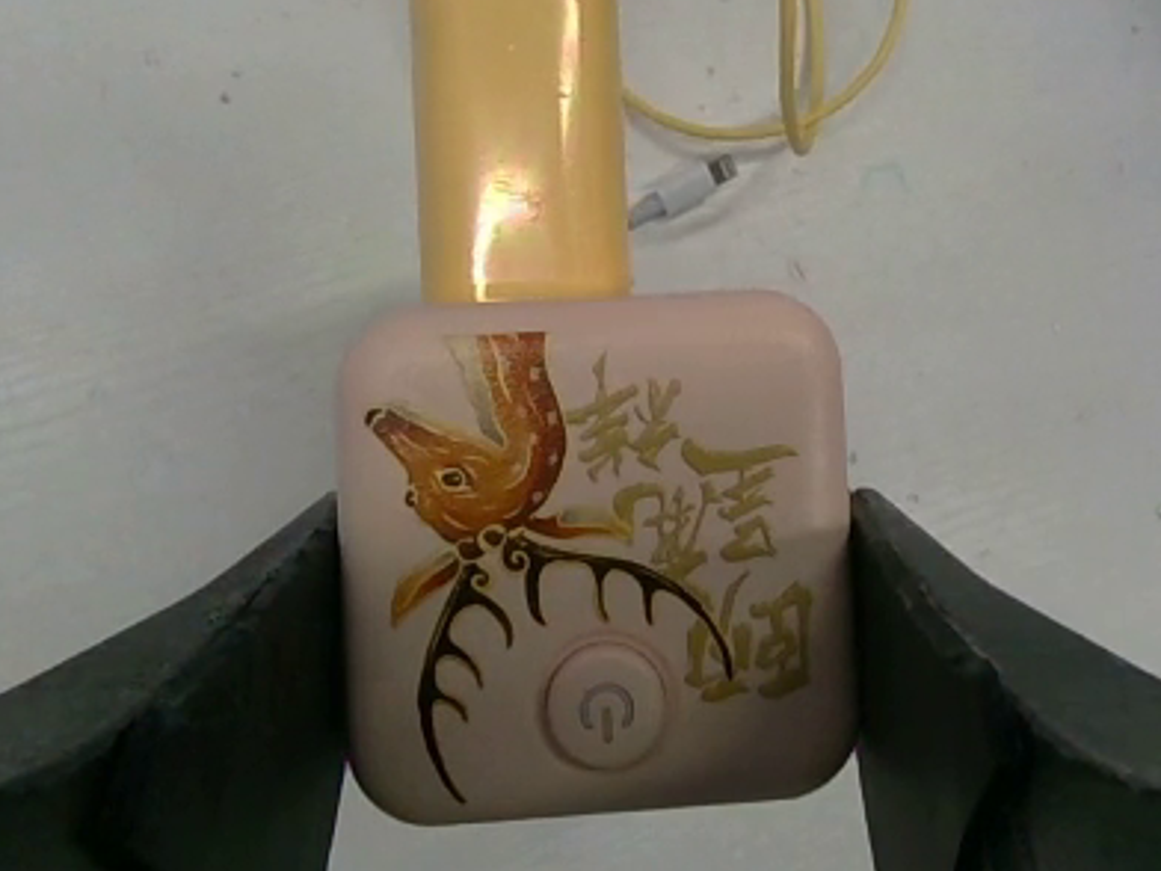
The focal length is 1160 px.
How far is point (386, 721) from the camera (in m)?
0.119
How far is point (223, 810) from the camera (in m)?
0.092
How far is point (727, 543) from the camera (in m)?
0.122
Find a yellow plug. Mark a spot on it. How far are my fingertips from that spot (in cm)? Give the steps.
Where the fingertips would meet: at (612, 503), depth ≈ 14.8 cm
Yellow plug: at (516, 48), depth ≈ 13.7 cm
Ahead = object depth - fingertip depth = 13.7 - 14.8 = -1.1 cm
Right of the fingertips ≈ -1.1 cm
Down from the fingertips ≈ -5.6 cm
Total distance = sqrt(ahead^2 + right^2 + down^2) = sqrt((-1.1)^2 + (-1.1)^2 + (-5.6)^2) = 5.8 cm
